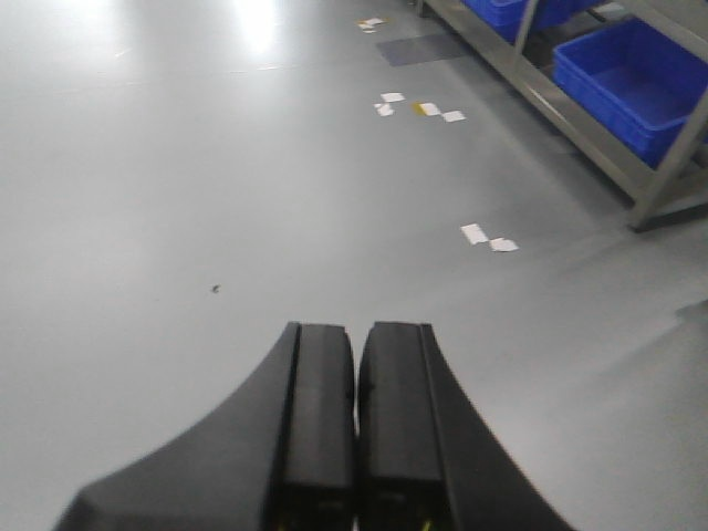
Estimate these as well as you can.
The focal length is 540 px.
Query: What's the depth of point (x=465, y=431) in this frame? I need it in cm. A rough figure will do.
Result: 9 centimeters.
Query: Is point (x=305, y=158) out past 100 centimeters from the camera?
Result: Yes.
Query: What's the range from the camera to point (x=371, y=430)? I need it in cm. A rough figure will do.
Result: 9 centimeters.
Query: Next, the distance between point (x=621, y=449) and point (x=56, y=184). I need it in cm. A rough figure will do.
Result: 153 centimeters.
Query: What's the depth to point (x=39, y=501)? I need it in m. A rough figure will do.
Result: 0.97 meters.
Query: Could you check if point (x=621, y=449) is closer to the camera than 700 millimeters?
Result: No.
